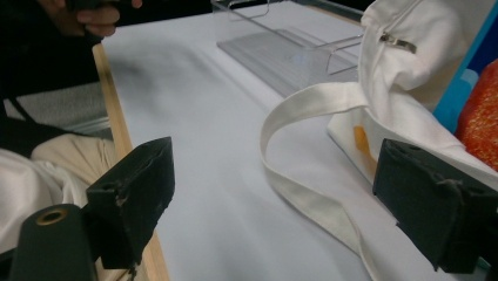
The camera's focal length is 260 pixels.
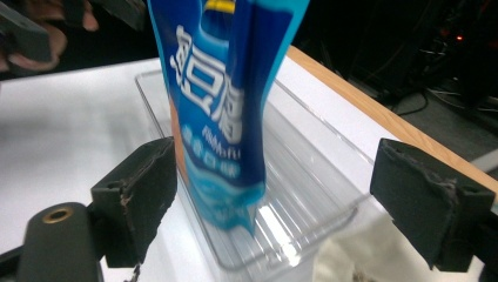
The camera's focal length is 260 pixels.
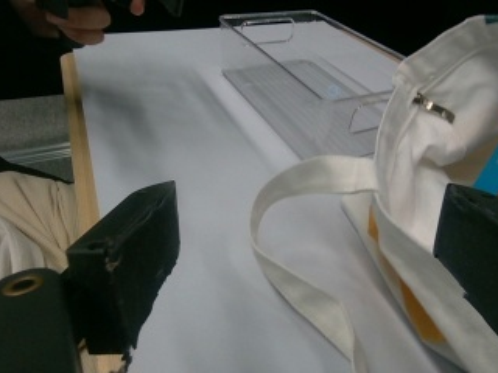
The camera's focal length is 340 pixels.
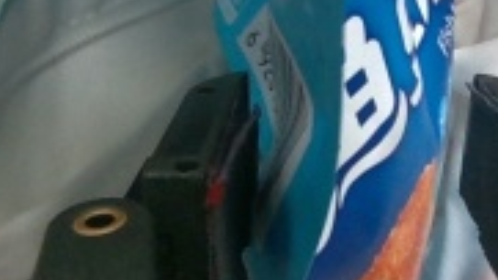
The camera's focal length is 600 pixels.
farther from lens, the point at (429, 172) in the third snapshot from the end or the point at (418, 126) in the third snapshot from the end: point at (418, 126) in the third snapshot from the end
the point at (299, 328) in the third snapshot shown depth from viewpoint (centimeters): 21.5
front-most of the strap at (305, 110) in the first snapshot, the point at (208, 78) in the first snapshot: strap at (305, 110) in the first snapshot
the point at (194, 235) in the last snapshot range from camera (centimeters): 7.7
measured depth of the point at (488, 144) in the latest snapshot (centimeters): 9.0
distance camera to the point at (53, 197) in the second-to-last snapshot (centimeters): 34.0
